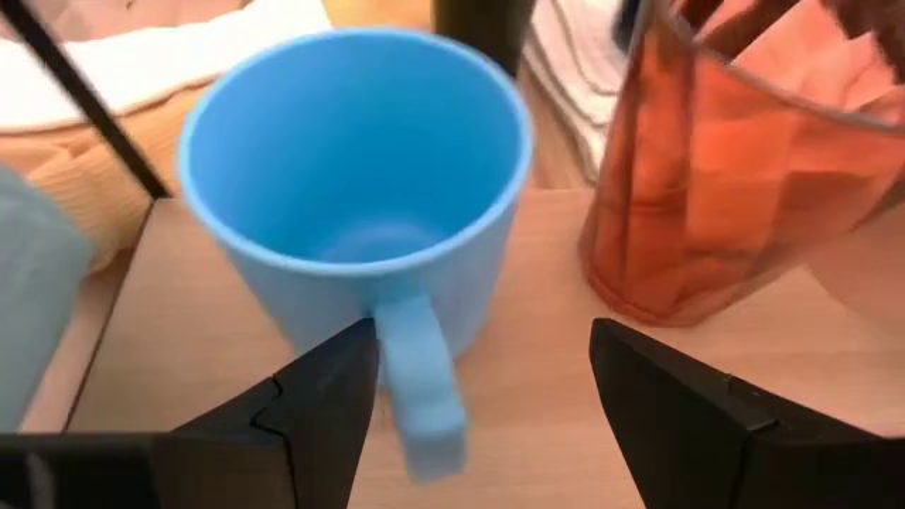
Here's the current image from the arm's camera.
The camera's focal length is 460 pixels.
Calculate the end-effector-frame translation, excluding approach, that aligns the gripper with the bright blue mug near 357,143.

Left by 0.043 m, up by 0.036 m.

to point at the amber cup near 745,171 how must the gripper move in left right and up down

Right by 0.062 m, up by 0.036 m.

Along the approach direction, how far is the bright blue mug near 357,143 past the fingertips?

Approx. 0.073 m.

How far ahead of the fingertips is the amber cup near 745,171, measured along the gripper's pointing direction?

Approx. 0.016 m.

